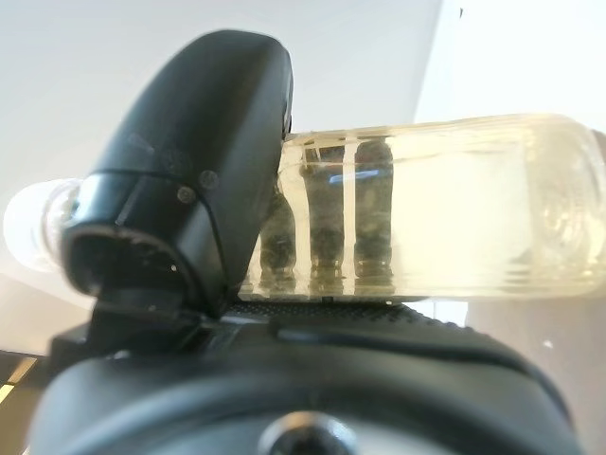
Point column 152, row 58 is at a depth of 27.0 centimetres.
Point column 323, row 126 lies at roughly 28.1 centimetres from the camera.
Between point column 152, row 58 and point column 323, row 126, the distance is 17.3 centimetres.
